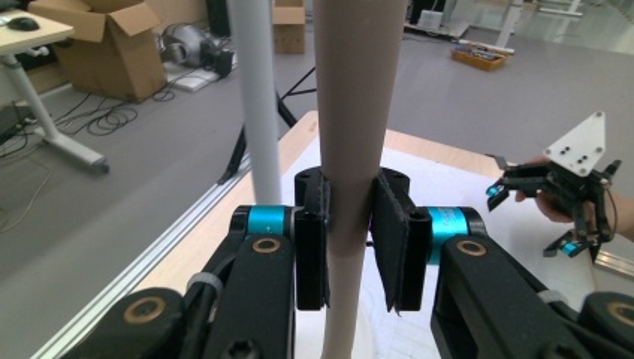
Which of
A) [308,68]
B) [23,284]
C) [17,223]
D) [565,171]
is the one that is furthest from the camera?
[308,68]

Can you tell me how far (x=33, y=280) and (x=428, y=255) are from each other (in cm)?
145.8

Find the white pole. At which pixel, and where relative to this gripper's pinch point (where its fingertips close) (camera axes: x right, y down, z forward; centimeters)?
(257, 105), offset (-4.0, -4.6, 5.4)

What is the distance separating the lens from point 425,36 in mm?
3461

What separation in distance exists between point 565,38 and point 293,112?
3467 mm

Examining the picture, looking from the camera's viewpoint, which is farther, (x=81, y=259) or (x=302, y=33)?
(x=302, y=33)

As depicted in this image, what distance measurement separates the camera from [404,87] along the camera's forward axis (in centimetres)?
245.6

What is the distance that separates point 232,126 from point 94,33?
33.06 inches

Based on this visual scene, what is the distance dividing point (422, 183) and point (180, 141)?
149.5cm

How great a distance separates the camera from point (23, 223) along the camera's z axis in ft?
4.183

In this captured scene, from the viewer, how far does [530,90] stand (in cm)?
254.3

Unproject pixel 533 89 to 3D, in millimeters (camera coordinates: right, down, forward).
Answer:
(1718, -722, 2563)

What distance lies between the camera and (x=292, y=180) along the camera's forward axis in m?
0.595

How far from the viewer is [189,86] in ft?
7.158

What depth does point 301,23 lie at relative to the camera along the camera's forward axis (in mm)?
2652

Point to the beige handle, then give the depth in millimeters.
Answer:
(352,150), 84 millimeters

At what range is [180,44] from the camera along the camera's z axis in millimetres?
2272

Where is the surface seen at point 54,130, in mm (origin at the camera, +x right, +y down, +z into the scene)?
(-1305, -243, 1598)

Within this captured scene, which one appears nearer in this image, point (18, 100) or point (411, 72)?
point (18, 100)
